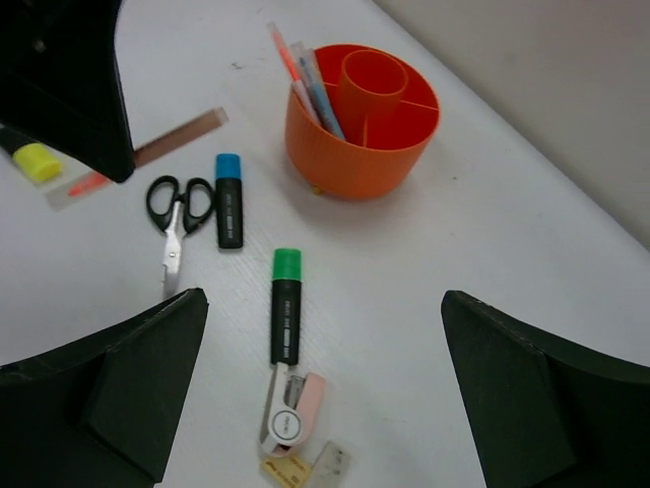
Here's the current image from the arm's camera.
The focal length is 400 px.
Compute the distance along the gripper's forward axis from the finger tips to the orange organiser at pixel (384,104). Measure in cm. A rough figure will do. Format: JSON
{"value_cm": 25}
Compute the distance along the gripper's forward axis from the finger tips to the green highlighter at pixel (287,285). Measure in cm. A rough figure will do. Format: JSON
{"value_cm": 12}
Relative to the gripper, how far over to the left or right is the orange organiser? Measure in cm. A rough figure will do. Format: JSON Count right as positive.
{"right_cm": 5}
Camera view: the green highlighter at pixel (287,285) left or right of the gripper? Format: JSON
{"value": "left"}
